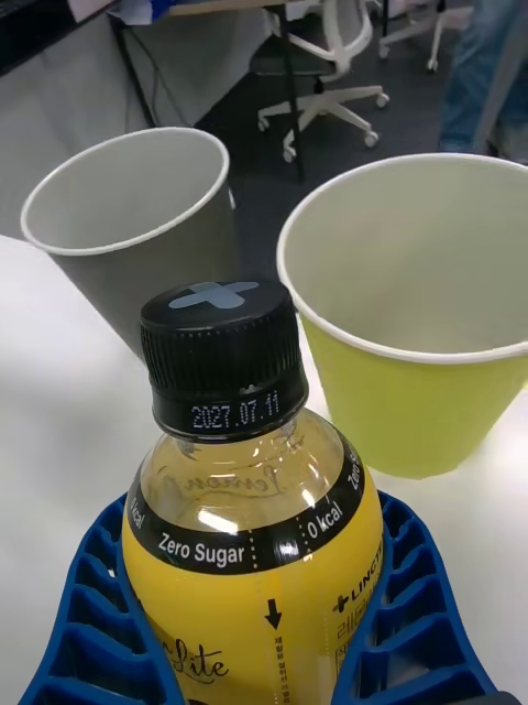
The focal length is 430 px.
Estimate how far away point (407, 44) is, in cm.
282.7
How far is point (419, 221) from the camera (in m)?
0.369
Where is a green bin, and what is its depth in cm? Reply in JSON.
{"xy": [418, 362], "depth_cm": 23.8}
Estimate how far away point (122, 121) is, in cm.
209.2
